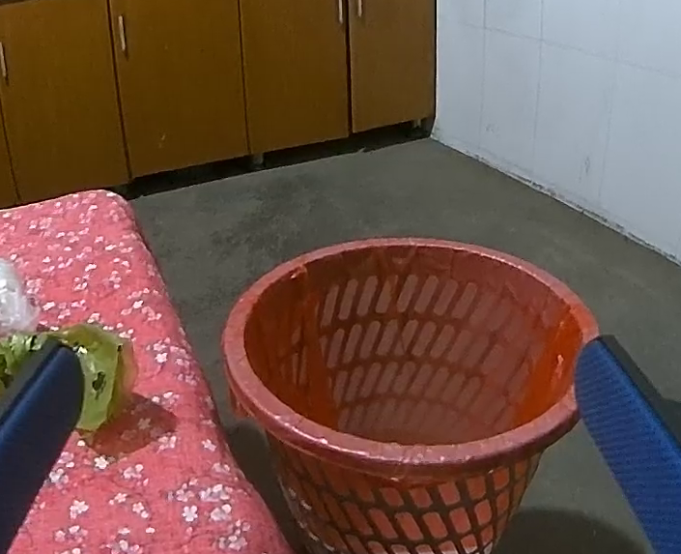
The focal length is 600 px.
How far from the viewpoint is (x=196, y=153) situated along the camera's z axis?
187.8 centimetres

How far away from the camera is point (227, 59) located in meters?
1.763

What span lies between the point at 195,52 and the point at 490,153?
1.044m

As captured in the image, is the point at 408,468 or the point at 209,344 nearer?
the point at 408,468

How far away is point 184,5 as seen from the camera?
1.618 meters

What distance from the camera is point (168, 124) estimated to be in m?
1.785

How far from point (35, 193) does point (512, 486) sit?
1737 millimetres

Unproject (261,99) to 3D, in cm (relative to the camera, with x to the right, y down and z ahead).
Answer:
(-26.2, -58.1, 187.9)

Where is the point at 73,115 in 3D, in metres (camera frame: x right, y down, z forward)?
(-0.817, -0.470, 1.632)

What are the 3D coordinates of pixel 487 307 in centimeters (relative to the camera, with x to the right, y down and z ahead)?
(13.5, 3.1, 53.8)

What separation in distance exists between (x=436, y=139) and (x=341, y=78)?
0.487 metres

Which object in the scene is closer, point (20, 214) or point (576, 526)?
point (20, 214)

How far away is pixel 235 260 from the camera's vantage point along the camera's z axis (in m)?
1.518

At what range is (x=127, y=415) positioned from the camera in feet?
1.170

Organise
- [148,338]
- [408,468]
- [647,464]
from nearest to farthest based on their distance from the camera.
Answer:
[647,464] → [408,468] → [148,338]

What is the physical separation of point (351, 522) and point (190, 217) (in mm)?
1455

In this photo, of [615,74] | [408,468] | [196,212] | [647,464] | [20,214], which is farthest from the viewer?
[196,212]

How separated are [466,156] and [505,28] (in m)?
0.516

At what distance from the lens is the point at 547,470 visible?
2.803 feet

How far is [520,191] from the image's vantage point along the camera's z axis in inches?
71.34

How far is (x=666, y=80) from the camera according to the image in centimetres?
123.5

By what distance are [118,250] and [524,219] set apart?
52.50 inches
